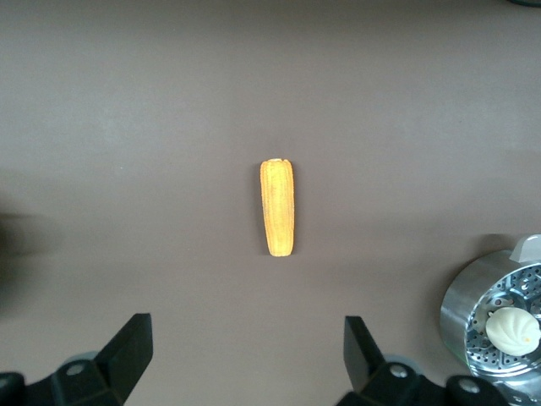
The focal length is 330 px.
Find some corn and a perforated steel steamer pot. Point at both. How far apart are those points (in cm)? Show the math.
Corn: pixel (276, 171), depth ≈ 49.9 cm
Perforated steel steamer pot: pixel (485, 287), depth ≈ 49.6 cm
Offset across the image ≈ 36.5 cm
Depth offset = 49.9 - 49.6 = 0.3 cm
Straight-line distance = sqrt(offset across the image^2 + depth offset^2) = sqrt(36.5^2 + 0.3^2) = 36.5 cm
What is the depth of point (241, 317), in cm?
57.4
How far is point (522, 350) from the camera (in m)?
0.540
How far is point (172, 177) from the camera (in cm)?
54.0
